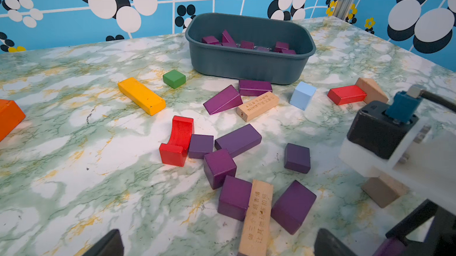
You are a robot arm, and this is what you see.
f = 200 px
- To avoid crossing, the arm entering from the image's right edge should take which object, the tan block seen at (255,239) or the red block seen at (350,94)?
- The red block.
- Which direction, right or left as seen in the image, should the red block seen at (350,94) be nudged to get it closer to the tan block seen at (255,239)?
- Left.
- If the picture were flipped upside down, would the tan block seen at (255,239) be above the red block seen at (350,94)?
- Yes.
